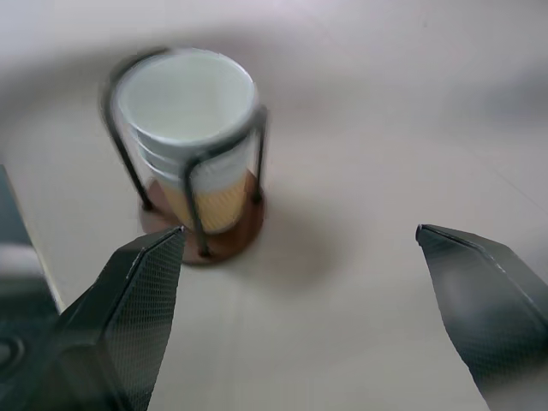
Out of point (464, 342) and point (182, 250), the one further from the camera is point (182, 250).
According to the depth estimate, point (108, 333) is 5.8 centimeters from the camera.
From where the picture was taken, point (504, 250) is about 7.5 centimeters away.
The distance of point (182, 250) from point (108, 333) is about 4.5 centimeters.
